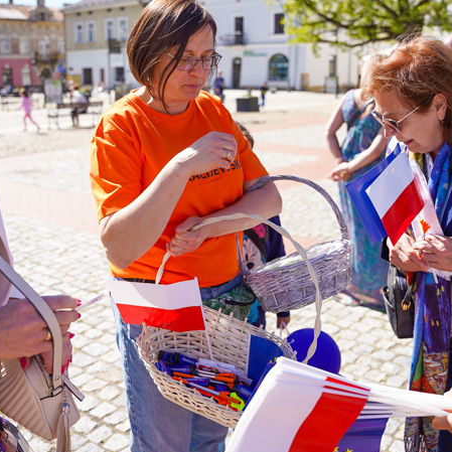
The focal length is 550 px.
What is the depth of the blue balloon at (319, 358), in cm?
186.4
